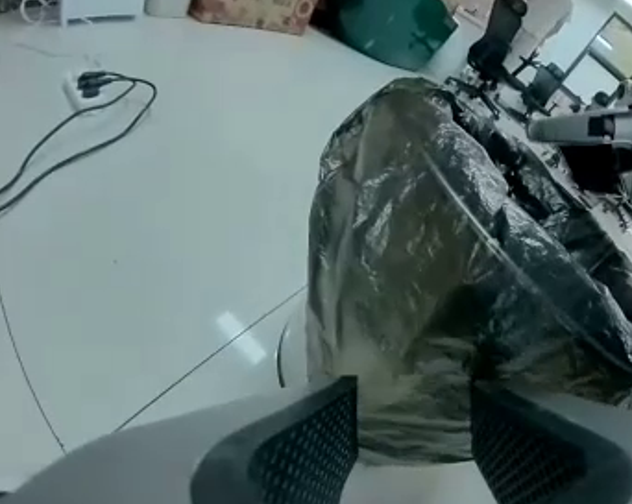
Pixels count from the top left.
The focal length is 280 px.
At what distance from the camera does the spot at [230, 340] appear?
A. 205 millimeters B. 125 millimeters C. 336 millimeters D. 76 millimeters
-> C
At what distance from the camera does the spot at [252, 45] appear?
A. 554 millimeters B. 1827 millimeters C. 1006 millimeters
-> C
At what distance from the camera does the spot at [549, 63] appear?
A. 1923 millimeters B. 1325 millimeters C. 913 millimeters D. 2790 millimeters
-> D
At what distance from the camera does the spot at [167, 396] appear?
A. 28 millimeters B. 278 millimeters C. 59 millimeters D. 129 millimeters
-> B
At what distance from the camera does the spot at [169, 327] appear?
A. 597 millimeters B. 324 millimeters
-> B
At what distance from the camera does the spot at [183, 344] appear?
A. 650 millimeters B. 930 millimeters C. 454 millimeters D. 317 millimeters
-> D
